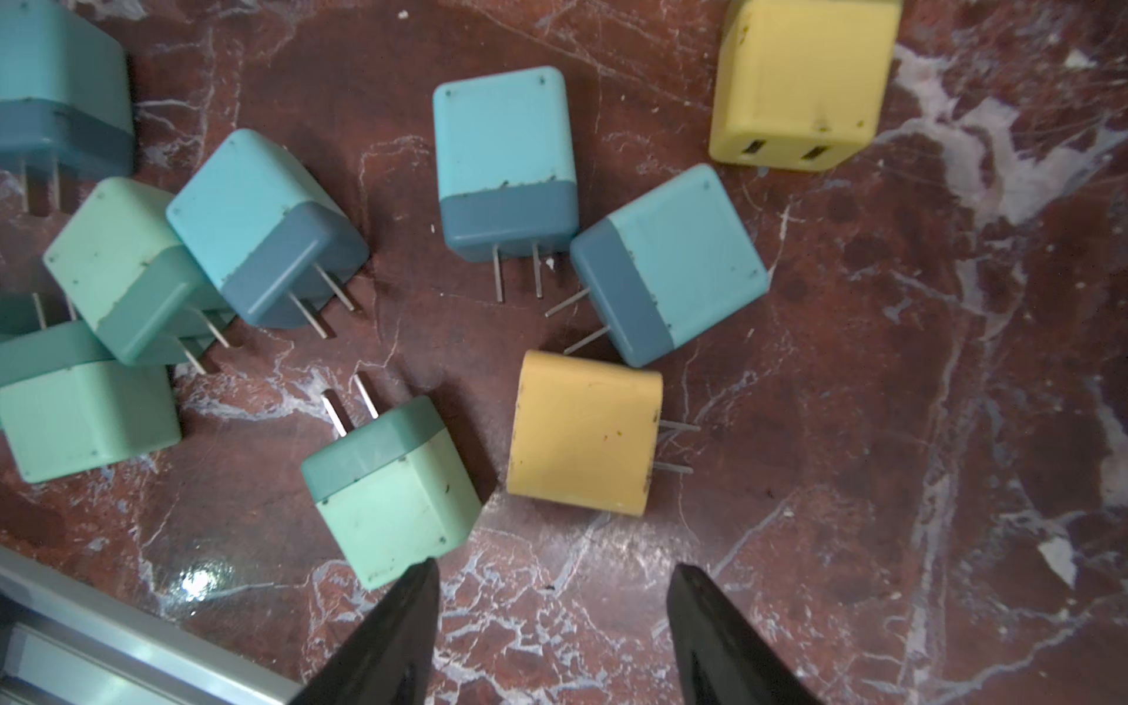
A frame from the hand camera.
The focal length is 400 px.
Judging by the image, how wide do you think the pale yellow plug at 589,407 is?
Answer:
4.2 cm.
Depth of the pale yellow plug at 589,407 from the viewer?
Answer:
11.7 cm.
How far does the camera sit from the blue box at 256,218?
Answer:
12.2 cm.
